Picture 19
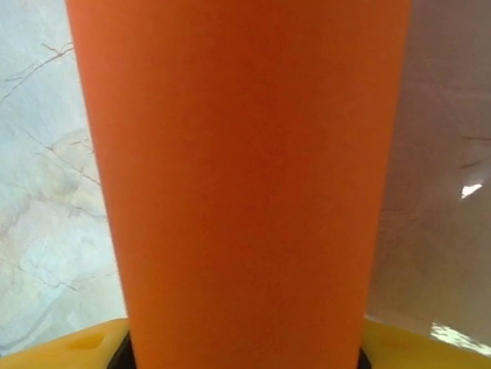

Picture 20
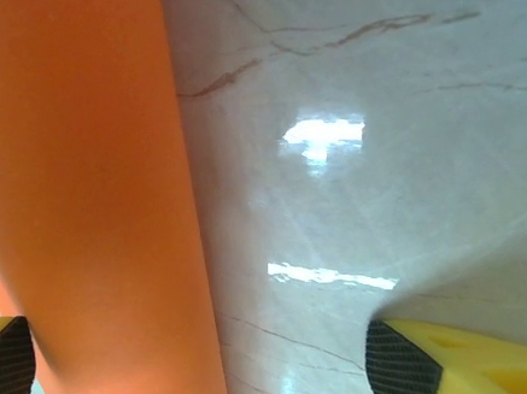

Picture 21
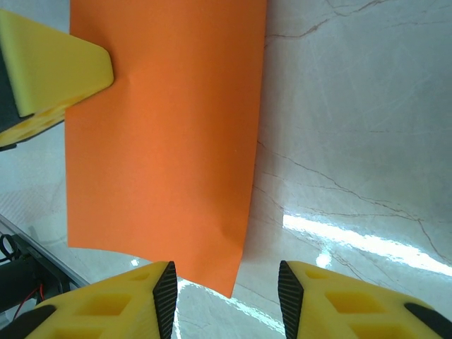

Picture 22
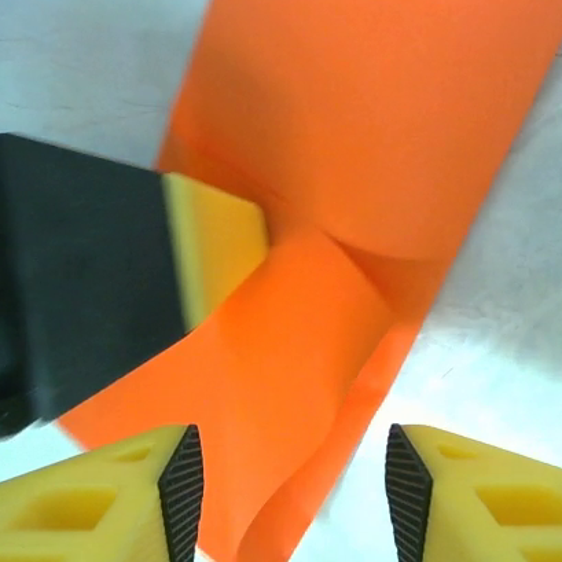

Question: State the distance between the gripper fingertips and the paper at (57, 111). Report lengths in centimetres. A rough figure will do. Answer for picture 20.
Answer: Approximately 5 centimetres.

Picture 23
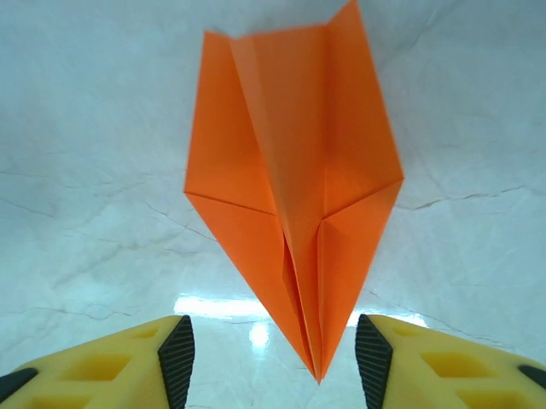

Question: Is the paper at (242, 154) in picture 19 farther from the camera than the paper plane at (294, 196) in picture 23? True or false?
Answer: False.

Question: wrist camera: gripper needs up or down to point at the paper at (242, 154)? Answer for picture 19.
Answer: Up.

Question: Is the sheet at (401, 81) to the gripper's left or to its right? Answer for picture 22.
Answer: Right.

